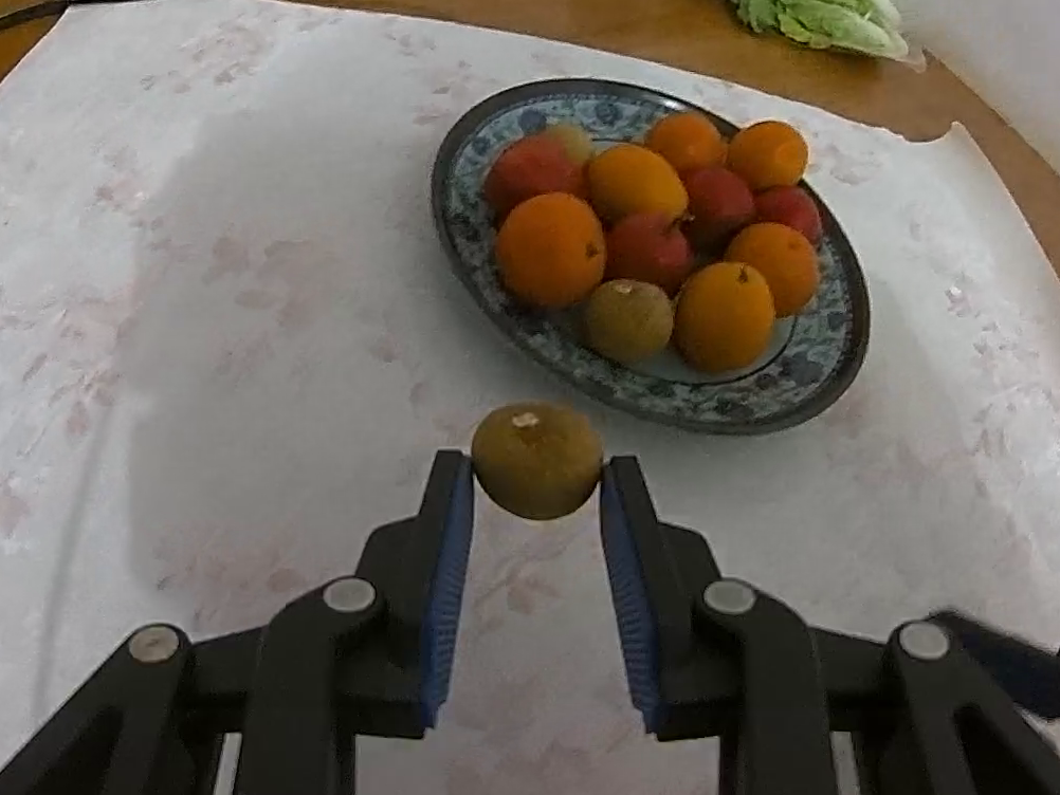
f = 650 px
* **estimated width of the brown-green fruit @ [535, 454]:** 2.4 cm.
